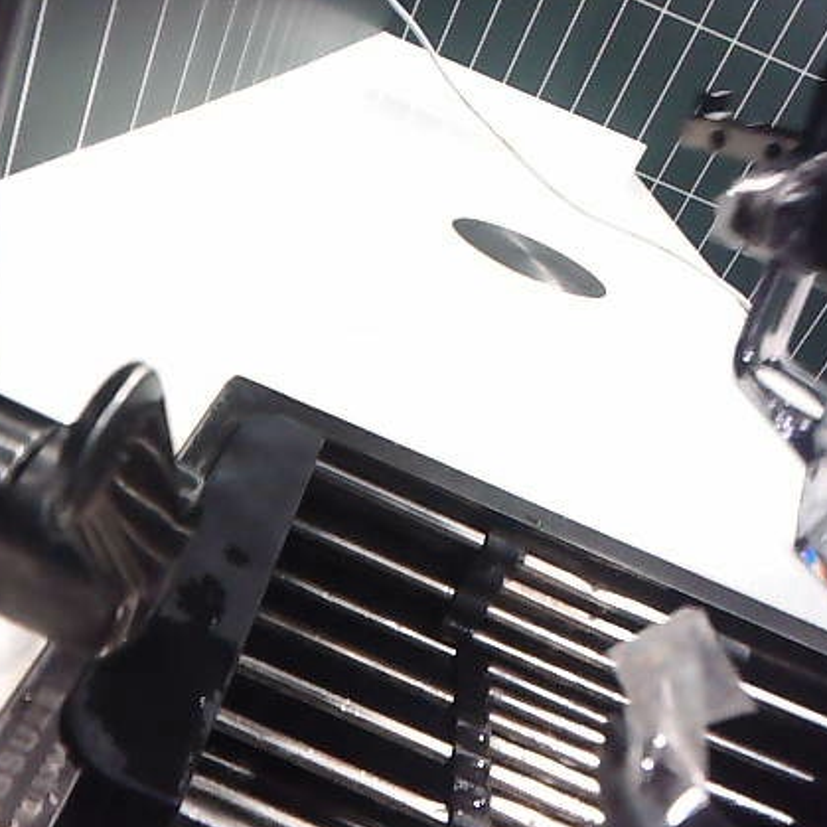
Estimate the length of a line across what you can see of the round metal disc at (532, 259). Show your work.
Real span ≈ 16.3 cm
Edges: (457, 221), (603, 295)
Span in pixels = √((603 - 457)² + (295 - 221)²) = 164 px
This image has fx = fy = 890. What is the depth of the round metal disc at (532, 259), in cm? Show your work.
Distance from the camera = focal length × real span / span in pixels = 890 × 16.3 / 164 = 88.5 cm
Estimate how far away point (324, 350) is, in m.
0.51
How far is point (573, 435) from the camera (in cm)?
54.1
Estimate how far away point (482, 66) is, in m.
1.82
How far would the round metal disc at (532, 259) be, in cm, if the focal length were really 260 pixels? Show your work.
Distance from the camera = focal length × real span / span in pixels = 260 × 16.3 / 164 = 25.8 cm
